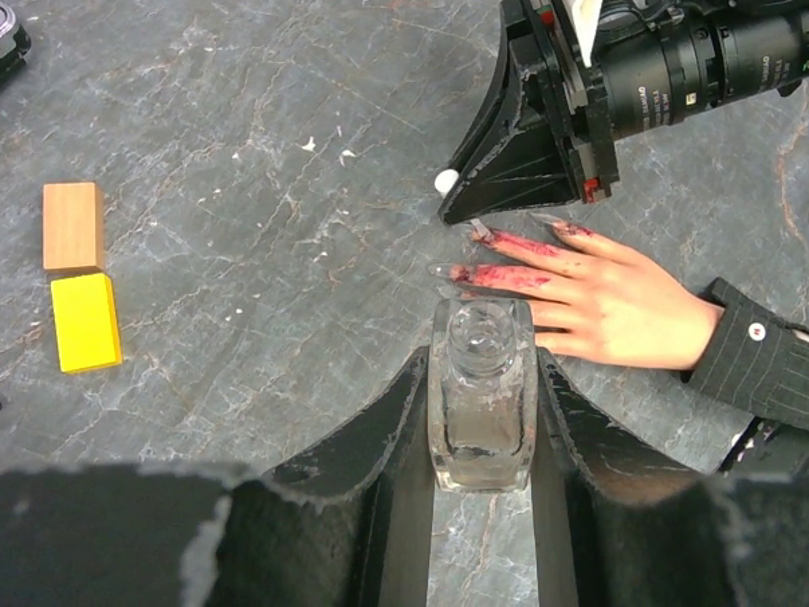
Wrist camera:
[INFO] the yellow block at column 82, row 294 distance from the wooden block at column 74, row 200: 2.2 in.
[INFO] the yellow block at column 82, row 294 length: 2.0 in.
[INFO] depth reading for the yellow block at column 82, row 294: 12.2 in.
